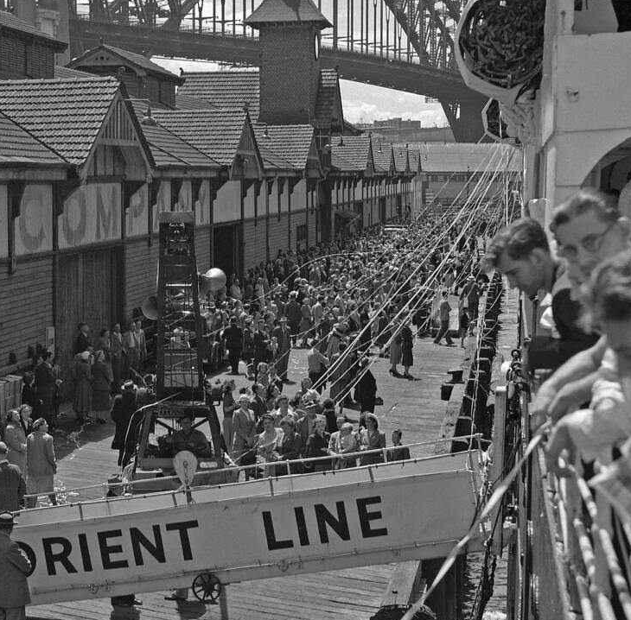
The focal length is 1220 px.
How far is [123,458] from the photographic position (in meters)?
15.5

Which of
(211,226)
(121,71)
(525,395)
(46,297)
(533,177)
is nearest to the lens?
(525,395)

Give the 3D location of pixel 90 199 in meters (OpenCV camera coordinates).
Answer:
(-4.82, -2.38, 25.78)

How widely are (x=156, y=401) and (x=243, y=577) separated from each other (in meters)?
5.11

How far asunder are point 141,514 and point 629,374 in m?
9.56

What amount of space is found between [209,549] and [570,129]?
6478 millimetres

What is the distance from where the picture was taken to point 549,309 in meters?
5.32

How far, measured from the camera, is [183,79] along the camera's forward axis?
185ft

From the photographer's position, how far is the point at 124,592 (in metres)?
11.9

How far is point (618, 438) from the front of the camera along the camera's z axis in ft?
10.9

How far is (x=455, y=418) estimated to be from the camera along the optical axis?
71.4 feet

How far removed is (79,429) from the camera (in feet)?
70.6

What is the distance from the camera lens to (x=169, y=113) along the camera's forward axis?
40.5 metres

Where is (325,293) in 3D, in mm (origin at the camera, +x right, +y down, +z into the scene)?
(273, -478, 34514)

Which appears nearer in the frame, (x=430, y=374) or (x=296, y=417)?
(x=296, y=417)

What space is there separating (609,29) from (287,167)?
126ft

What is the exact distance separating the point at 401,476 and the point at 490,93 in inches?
161

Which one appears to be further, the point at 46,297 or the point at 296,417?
the point at 46,297

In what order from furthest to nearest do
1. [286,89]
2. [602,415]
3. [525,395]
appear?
[286,89] → [525,395] → [602,415]

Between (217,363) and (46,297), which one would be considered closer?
(46,297)

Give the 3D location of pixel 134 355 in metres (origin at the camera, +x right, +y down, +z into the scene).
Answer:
(-3.83, 0.96, 25.52)

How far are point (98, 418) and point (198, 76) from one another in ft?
127

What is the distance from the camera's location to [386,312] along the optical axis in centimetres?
3098
